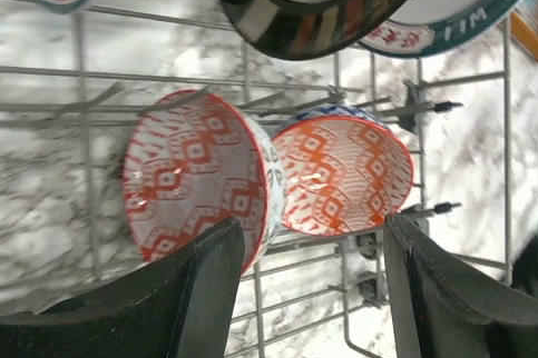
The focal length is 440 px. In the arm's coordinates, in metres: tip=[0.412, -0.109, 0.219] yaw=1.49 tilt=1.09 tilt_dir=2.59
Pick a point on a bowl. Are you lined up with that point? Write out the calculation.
Bowl: pixel (348, 167)
Going straight down, the gripper lands at: (139, 208)
Error right in the image ≈ 0.154 m
Error up in the image ≈ 0.030 m
Image right, in the arm's axes = (cos(yaw), sin(yaw)) = (cos(1.49), sin(1.49)) = (0.081, 0.997)
Image up, in the arm's axes = (-sin(yaw), cos(yaw)) = (-0.997, 0.081)
Move = error right * image right + error up * image up = 0.154 * (0.081, 0.997) + 0.030 * (-0.997, 0.081) = (-0.017, 0.156) m
Target = tip + move = (0.412, -0.109) + (-0.017, 0.156) = (0.395, 0.047) m
Length of the move = sqrt((-0.017)^2 + 0.156^2) = 0.157 m
Lined up (within 0.02 m)? 0.157 >= 0.02, so no
